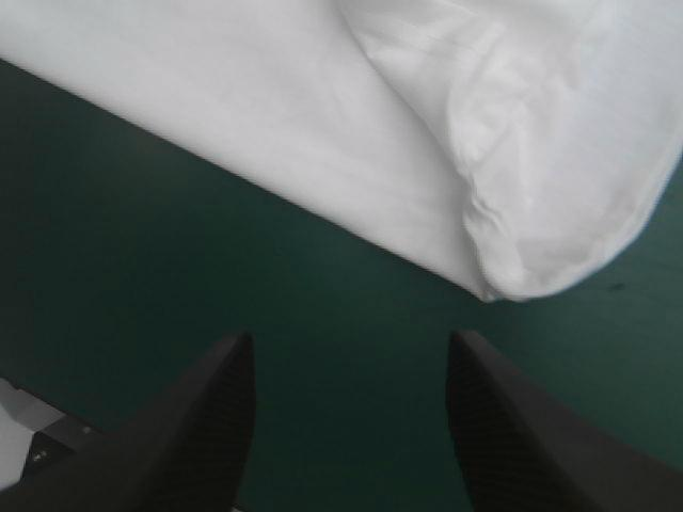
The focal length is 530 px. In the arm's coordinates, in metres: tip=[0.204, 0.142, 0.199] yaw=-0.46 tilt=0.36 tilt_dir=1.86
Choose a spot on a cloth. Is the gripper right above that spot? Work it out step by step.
Cloth: pixel (494, 139)
Going straight down, the gripper lands at: (408, 278)
Gap right in the image: about 0.033 m
Gap up in the image: about 0.061 m
Image right, in the arm's axes = (cos(yaw), sin(yaw)) = (cos(-0.46), sin(-0.46)) = (0.896, -0.444)
Image up, in the arm's axes = (-sin(yaw), cos(yaw)) = (0.444, 0.896)
Move = gap right * image right + gap up * image up = 0.033 * (0.896, -0.444) + 0.061 * (0.444, 0.896) = (0.057, 0.040) m
Goal = tip + move = (0.204, 0.142) + (0.057, 0.040) = (0.261, 0.182) m
Distance to move = sqrt(0.057^2 + 0.040^2) = 0.070 m
Lined up (within 0.02 m)? 0.070 >= 0.02, so no
